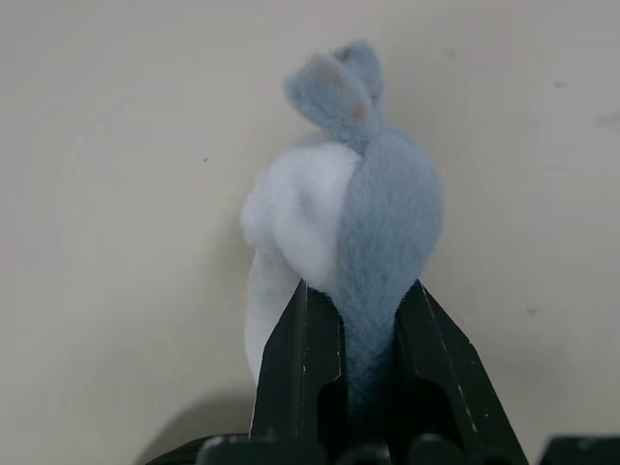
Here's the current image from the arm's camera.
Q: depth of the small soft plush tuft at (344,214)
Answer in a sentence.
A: It's roughly 2.6 in from the lens.
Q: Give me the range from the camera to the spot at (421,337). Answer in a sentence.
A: That's 2.4 in.
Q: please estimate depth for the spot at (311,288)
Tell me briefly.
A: 2.8 in, roughly.
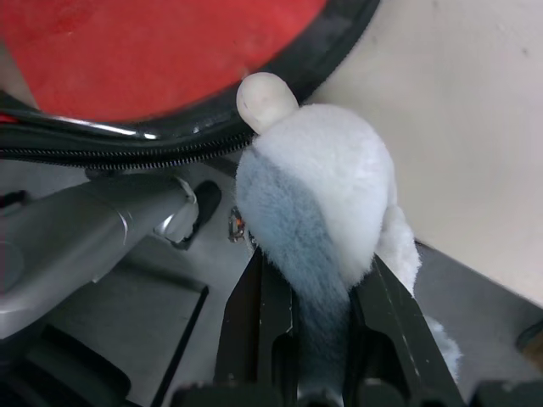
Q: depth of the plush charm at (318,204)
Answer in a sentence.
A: It's roughly 2.6 in from the lens.
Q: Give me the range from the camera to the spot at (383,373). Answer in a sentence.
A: That's 2.4 in.
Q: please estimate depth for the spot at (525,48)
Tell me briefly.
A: 6.0 in, roughly.
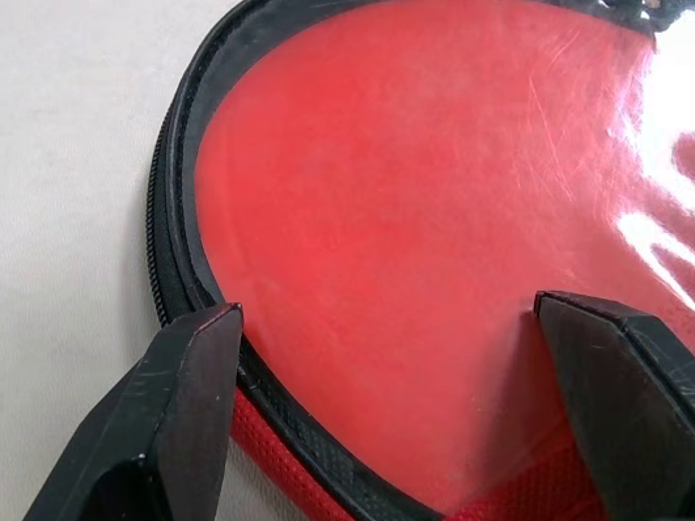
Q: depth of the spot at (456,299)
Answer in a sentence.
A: It's roughly 4.3 in from the lens.
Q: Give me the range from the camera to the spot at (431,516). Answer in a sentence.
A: That's 3.4 in.
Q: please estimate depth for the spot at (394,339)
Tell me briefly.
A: 4.1 in, roughly.
